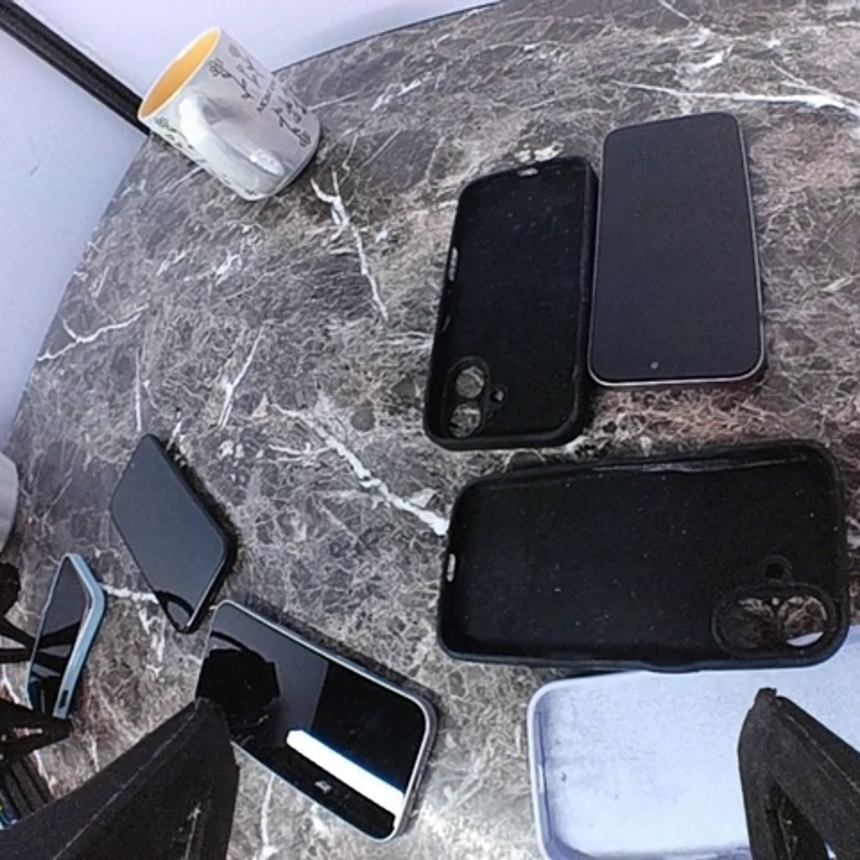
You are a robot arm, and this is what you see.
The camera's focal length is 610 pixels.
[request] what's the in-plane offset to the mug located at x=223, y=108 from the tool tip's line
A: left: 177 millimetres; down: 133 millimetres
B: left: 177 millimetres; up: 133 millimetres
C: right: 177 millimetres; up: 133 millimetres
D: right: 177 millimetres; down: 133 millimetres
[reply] B: left: 177 millimetres; up: 133 millimetres
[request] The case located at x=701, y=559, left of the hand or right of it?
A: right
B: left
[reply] A: right
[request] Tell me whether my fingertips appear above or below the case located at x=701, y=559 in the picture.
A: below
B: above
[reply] A: below
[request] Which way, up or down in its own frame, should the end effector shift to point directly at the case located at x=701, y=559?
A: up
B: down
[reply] B: down
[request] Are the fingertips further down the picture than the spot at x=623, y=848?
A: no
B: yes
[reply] A: no
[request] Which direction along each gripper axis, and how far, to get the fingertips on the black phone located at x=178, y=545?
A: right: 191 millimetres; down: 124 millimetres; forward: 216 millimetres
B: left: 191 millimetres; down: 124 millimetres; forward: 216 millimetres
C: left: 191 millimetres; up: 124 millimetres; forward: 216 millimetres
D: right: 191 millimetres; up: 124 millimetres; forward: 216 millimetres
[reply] B: left: 191 millimetres; down: 124 millimetres; forward: 216 millimetres
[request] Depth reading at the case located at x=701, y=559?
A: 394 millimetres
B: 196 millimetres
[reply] B: 196 millimetres
